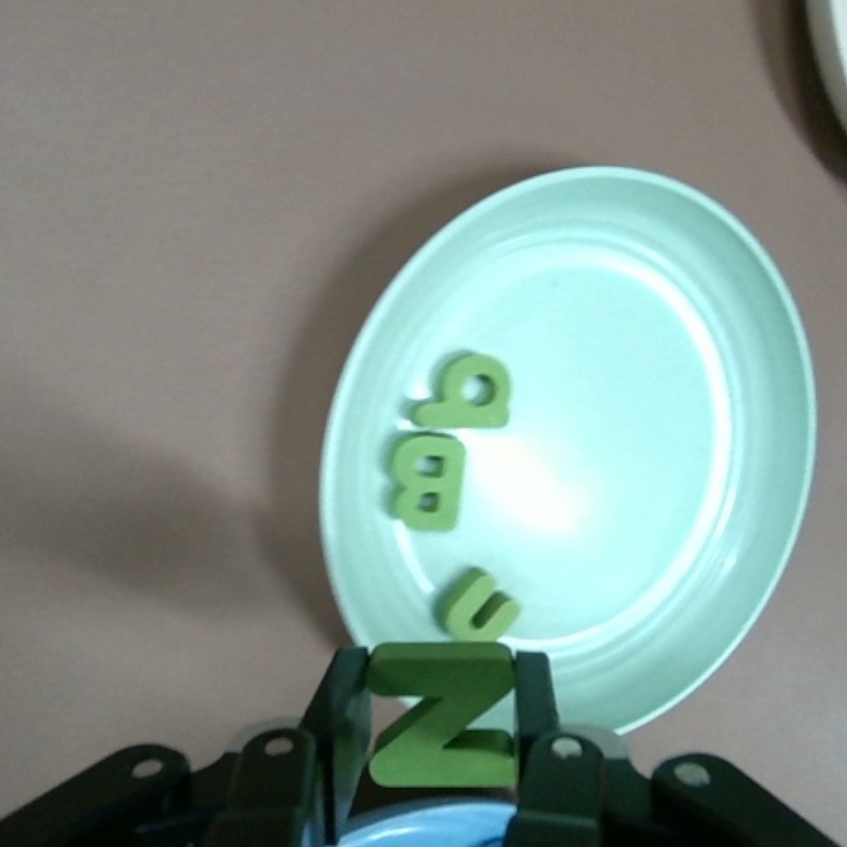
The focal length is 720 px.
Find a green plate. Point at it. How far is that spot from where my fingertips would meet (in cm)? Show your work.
Where the fingertips would meet: pixel (440, 713), depth: about 16.4 cm
Green plate: pixel (634, 499), depth: about 28.1 cm
Forward = object depth - fingertip depth = 28.1 - 16.4 = 11.7 cm
Right of the fingertips: about 6.8 cm
Down from the fingertips: about -4.0 cm
Total distance = sqrt(forward^2 + right^2 + down^2) = sqrt(11.7^2 + 6.8^2 + (-4.0)^2) = 14.1 cm
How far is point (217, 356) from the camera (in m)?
0.207
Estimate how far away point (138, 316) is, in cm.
19.6
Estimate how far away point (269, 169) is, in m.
0.206
